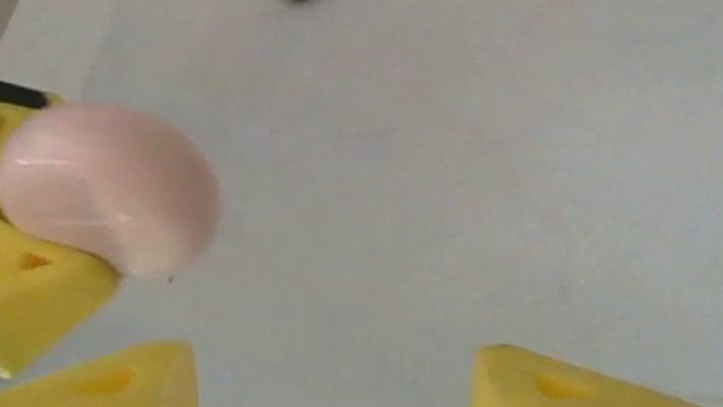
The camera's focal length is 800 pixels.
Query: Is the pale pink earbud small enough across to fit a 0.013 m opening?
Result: No.
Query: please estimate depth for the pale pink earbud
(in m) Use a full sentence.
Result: From the lens, the pale pink earbud is about 0.159 m away.
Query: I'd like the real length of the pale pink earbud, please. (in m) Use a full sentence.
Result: The true length of the pale pink earbud, not its pixel size, is 0.047 m.
